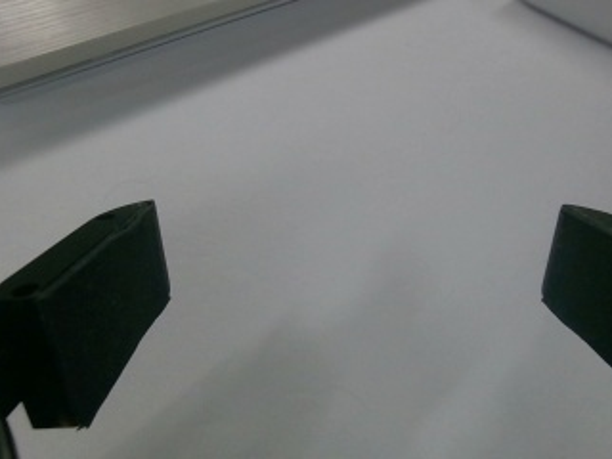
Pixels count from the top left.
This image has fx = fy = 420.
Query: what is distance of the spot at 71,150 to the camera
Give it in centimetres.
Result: 18.4
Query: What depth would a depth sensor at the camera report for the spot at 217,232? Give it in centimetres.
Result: 16.6
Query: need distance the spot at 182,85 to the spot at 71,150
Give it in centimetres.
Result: 6.4
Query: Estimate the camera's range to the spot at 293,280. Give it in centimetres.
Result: 15.6
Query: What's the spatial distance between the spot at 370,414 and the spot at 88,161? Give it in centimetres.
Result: 15.2
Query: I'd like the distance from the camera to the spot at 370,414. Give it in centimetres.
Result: 13.0
